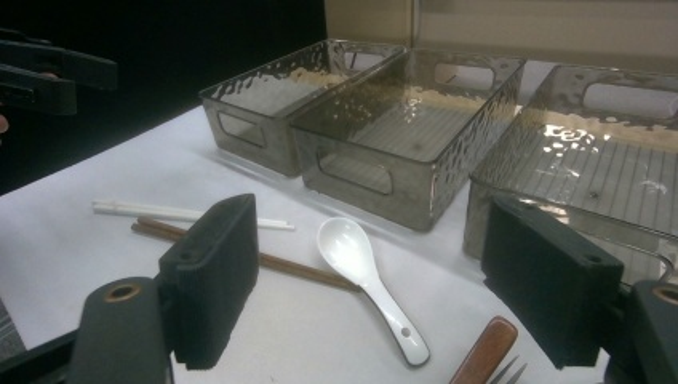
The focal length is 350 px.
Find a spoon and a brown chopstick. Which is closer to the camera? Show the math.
Spoon: pixel (344, 247), depth ≈ 29.5 cm
Brown chopstick: pixel (147, 226), depth ≈ 35.5 cm
Comparison: 29.5 < 35.5
Closer to the camera: spoon
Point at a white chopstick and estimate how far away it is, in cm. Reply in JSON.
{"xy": [111, 207], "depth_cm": 39.5}
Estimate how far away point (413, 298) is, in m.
0.261
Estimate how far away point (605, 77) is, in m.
0.372
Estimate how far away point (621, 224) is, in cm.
19.5
